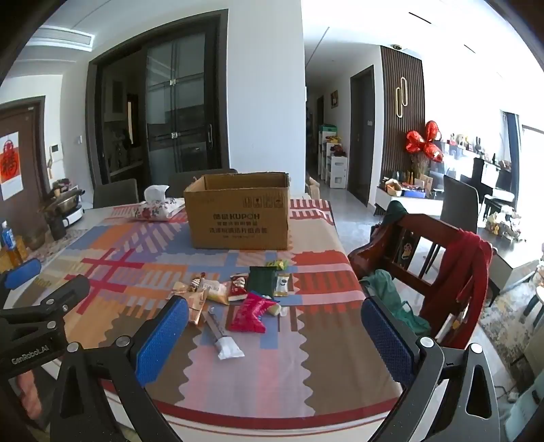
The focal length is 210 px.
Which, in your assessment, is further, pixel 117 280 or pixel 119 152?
pixel 119 152

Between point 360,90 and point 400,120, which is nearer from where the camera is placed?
point 400,120

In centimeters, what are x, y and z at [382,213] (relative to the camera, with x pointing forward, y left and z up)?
(245.5, -138.6, 26.5)

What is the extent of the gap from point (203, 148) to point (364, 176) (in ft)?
7.918

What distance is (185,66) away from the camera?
1.217 meters

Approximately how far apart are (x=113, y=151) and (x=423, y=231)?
136.65 inches

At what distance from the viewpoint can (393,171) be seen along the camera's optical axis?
2.280 meters

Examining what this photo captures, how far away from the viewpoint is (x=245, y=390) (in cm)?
19.7

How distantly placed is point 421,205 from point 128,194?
2.832m

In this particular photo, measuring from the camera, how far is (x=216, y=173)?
0.925 m

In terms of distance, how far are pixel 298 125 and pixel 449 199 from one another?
48.21 inches

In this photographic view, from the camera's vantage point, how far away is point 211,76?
4.191 feet

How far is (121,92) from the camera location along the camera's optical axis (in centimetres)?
185.9

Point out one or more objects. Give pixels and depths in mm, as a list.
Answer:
- pink packet [250,313]: 277 mm

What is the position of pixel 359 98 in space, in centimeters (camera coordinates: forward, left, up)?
(268.8, -137.2, 220.1)

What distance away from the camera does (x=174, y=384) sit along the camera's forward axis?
193 millimetres

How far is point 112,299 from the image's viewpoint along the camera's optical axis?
1.032 ft

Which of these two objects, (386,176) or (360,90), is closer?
(386,176)
